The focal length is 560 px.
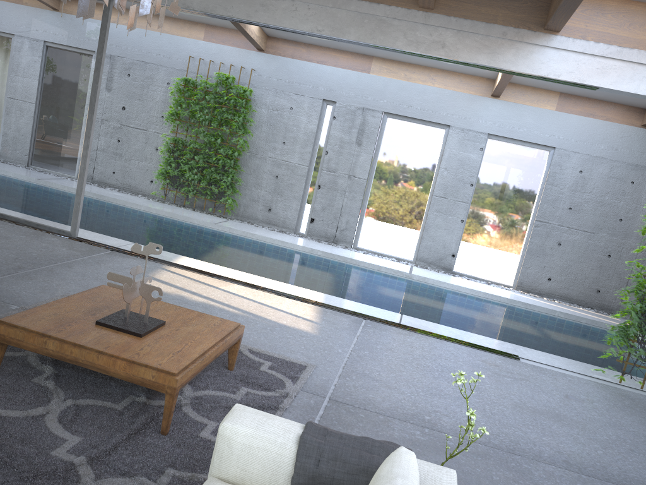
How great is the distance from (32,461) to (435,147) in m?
8.36

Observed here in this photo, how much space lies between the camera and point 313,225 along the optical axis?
10228 millimetres

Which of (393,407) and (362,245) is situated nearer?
(393,407)

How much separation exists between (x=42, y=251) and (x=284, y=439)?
4.52 metres

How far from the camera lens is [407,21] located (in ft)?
17.8

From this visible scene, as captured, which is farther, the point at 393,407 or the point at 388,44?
the point at 388,44

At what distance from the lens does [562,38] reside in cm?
517

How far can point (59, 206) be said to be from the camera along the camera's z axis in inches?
258

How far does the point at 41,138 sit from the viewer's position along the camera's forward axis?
6494 millimetres

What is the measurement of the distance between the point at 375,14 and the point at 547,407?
391cm

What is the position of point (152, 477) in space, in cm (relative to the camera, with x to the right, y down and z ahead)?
(-78, 107, 257)

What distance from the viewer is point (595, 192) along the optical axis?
9.25 meters

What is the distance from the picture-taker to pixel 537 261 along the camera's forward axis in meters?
9.55

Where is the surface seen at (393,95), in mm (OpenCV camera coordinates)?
(1218, -2539, 9685)

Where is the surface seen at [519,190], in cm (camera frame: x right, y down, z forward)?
(335, -89, 954)

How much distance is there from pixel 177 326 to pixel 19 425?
1.05 meters

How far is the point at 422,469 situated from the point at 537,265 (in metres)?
8.11

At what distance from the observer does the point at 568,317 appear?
862cm

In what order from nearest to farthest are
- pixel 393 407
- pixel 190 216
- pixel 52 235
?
1. pixel 393 407
2. pixel 52 235
3. pixel 190 216

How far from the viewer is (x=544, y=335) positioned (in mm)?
7220

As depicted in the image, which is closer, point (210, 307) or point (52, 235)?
point (210, 307)

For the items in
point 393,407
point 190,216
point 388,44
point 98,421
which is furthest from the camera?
point 190,216

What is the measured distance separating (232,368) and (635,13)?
4.66 metres
